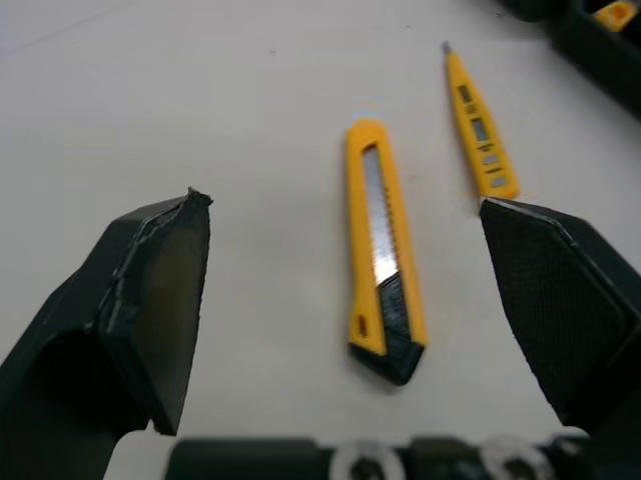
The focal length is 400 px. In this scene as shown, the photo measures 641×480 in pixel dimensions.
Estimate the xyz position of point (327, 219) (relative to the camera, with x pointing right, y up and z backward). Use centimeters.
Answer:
(0.3, 1.1, -21.4)

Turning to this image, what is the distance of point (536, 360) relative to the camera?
0.076 meters

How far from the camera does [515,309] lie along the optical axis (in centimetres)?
8.3

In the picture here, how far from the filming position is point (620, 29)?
230 mm

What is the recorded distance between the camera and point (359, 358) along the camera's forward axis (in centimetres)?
17.7

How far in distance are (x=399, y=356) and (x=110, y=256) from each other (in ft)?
0.442

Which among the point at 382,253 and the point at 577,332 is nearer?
the point at 577,332

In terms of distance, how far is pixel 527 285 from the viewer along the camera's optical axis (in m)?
0.078

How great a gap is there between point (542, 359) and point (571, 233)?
0.025m

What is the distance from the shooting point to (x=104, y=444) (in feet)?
0.205

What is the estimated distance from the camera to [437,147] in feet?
0.766

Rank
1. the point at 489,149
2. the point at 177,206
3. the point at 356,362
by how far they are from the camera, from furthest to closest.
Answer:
1. the point at 489,149
2. the point at 356,362
3. the point at 177,206

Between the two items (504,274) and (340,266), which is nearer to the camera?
(504,274)

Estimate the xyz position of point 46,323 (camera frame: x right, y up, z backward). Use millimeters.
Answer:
(-39, -12, -55)

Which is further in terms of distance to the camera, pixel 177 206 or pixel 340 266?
pixel 340 266

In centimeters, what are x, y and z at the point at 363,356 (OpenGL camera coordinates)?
(1.9, -5.2, -17.5)

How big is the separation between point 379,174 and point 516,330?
0.150m

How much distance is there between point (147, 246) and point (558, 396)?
0.075 m

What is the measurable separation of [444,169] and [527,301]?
0.519ft

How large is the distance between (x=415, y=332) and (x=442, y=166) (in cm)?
10.2

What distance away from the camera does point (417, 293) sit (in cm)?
18.1

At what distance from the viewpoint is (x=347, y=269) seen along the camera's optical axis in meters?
0.198

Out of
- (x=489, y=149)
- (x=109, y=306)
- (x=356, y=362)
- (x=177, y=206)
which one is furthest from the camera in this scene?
(x=489, y=149)
